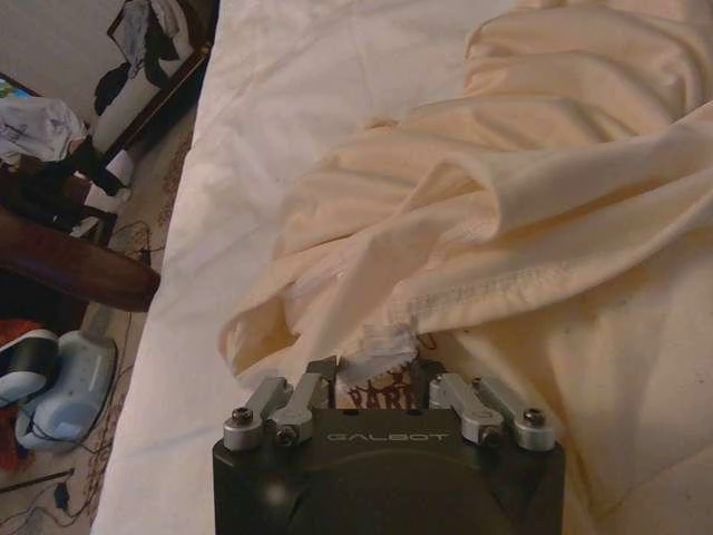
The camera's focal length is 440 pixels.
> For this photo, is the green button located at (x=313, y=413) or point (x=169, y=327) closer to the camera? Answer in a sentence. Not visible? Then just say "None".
None
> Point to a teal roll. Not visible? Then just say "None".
None
> Seen from the camera, which is farther off, point (x=354, y=206) or point (x=276, y=109)? Answer in a sentence.
I'd go with point (x=276, y=109).
> Tell me the distance from the viewpoint to the clothes located at (x=446, y=246). Give it in m. Answer in a sentence. Not visible? Then just say "None".
It's roughly 0.201 m from the lens.
